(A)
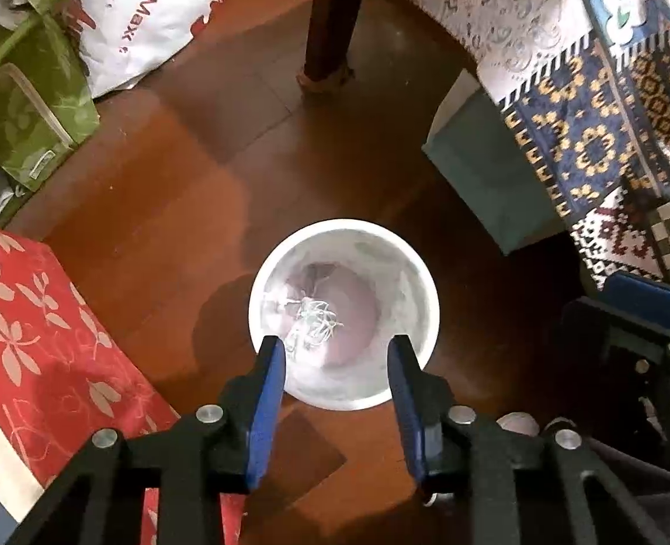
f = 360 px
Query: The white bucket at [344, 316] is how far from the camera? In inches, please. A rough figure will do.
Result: around 20 inches
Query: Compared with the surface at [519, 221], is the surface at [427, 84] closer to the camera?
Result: no
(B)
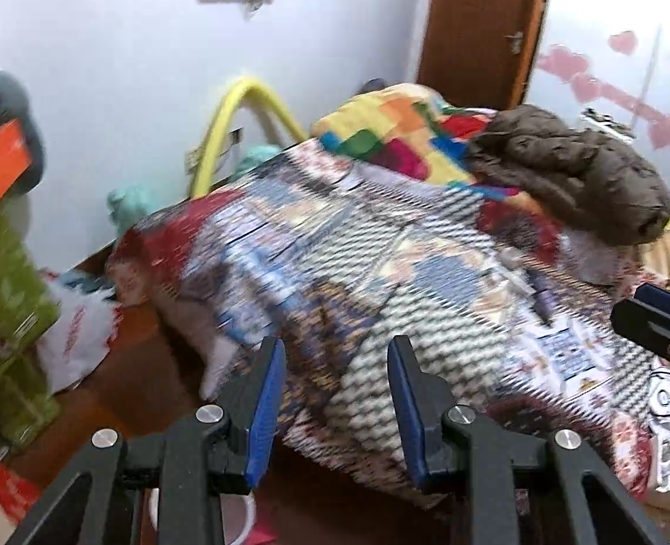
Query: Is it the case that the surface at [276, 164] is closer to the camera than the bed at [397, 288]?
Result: no
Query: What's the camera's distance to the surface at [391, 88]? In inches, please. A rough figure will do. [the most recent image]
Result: around 41 inches
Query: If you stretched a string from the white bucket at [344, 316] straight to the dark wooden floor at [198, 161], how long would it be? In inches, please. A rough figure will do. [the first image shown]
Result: around 13 inches
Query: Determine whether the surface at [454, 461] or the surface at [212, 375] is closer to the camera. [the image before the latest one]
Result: the surface at [454, 461]
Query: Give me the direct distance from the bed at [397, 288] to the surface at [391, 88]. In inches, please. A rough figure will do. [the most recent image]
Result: around 32 inches
